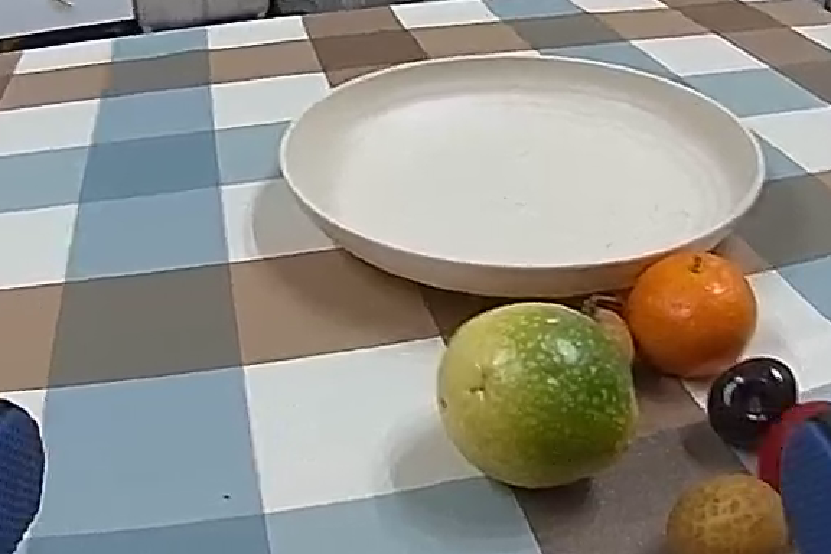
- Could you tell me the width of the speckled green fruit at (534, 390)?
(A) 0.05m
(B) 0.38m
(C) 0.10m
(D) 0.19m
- A
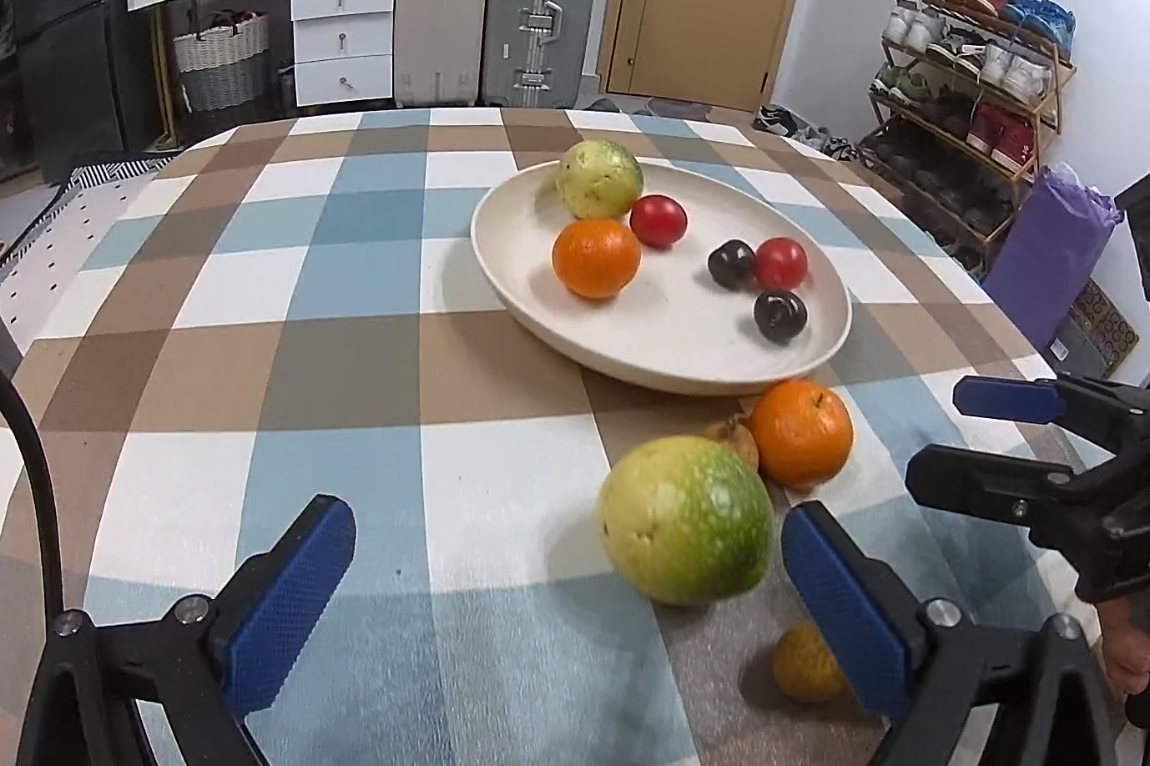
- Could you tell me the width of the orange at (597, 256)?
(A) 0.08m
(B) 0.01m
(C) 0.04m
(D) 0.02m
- C
